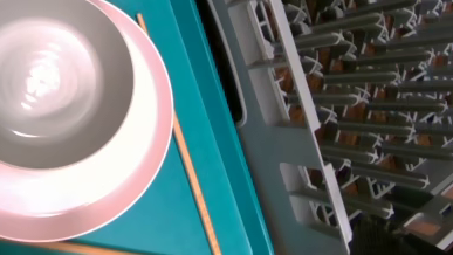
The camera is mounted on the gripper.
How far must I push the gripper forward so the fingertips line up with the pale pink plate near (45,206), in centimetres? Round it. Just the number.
15
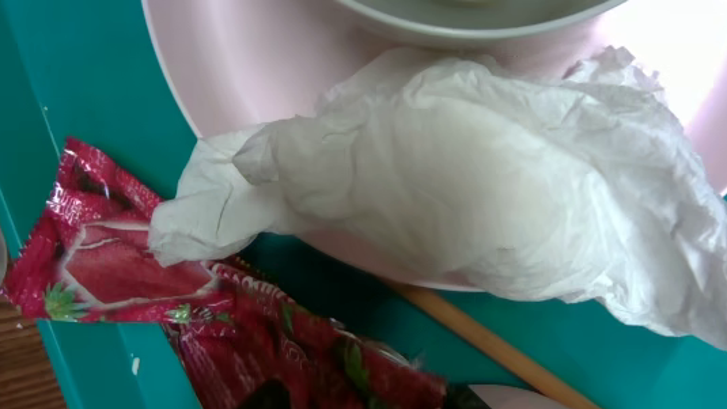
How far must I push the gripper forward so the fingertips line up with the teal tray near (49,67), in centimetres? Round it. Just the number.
8
